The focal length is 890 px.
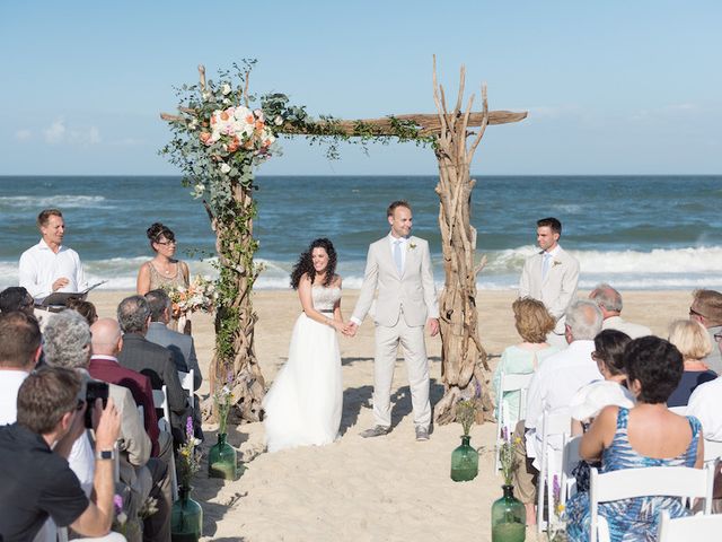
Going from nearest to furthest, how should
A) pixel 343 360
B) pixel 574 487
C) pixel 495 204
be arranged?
pixel 574 487, pixel 343 360, pixel 495 204

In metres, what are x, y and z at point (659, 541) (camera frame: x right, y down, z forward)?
(0.97, 0.88, 2.92)

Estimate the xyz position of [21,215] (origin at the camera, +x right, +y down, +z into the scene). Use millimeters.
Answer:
(-14141, -2329, 37250)

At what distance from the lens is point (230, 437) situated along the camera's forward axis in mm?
7375

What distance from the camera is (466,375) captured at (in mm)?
7641

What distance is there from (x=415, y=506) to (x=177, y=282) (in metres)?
2.88

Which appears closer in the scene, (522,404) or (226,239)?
(522,404)

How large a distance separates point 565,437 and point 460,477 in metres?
1.74

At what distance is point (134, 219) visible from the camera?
118 feet

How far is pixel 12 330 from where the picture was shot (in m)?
3.81

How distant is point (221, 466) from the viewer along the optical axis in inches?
246

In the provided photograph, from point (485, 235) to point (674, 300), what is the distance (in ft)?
47.9

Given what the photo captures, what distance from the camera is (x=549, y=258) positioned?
24.6 feet

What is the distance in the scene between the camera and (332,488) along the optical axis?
6.16m

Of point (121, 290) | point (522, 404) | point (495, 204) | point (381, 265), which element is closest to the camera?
point (522, 404)

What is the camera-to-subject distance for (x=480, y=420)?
307 inches

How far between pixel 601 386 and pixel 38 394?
2.61m

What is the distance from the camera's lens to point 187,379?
19.5ft

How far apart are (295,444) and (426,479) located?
1224 mm

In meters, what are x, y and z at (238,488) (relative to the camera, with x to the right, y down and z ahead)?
(-0.84, 1.49, 6.12)

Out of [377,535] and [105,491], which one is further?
[377,535]

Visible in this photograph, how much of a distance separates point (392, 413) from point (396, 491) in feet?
7.18

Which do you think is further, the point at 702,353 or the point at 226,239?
the point at 226,239
